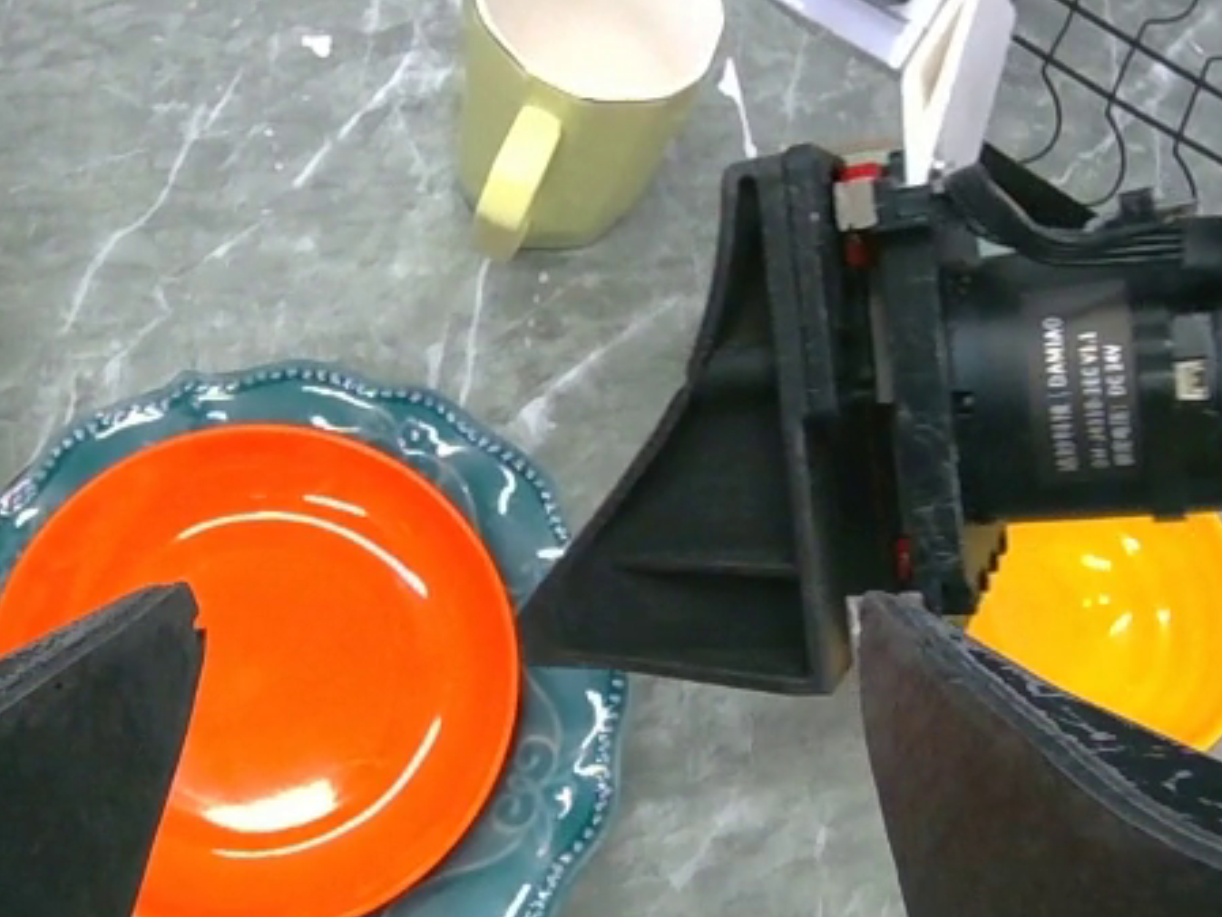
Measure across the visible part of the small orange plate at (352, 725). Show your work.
True size: about 15.0 cm
Edge pixels: (151, 447), (396, 893)
Apparent size = sqrt((396 - 151)^2 + (893 - 447)^2) = 509 px
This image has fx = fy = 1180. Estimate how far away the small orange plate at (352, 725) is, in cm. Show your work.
Distance = focal length * true size / apparent size = 1180 * 15.0 / 509 = 34.8 cm
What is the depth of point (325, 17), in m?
0.486
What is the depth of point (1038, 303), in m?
0.220
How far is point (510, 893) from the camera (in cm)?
34.1
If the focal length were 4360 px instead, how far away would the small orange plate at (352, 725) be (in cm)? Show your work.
Distance = focal length * true size / apparent size = 4360 * 15.0 / 509 = 128.5 cm
